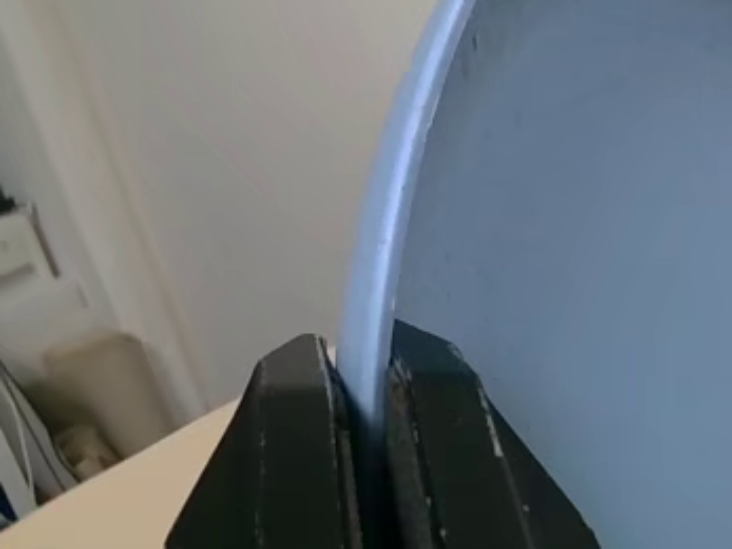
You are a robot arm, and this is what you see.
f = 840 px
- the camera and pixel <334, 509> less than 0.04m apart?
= No.
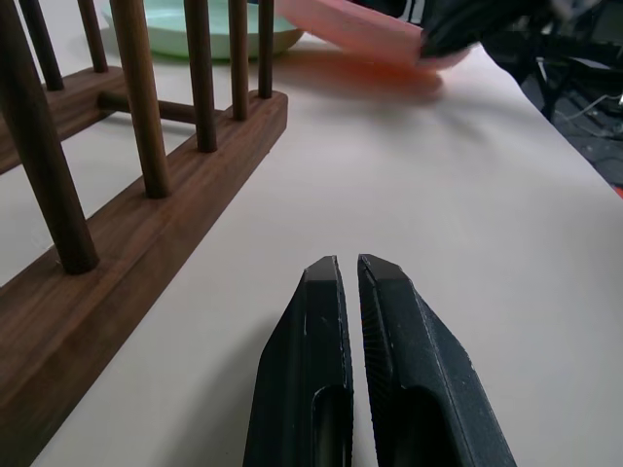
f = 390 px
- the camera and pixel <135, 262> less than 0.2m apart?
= Yes.
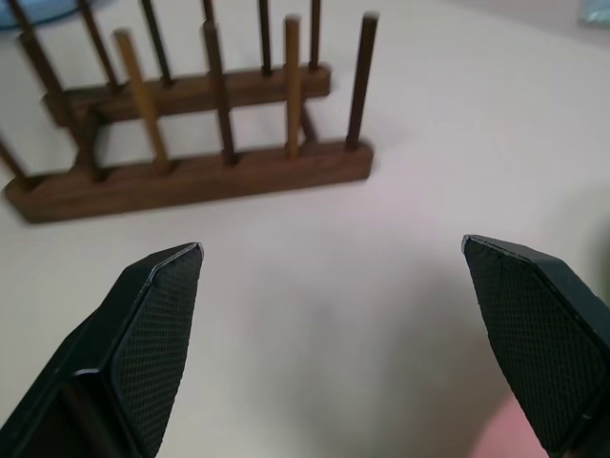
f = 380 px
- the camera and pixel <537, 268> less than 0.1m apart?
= Yes.
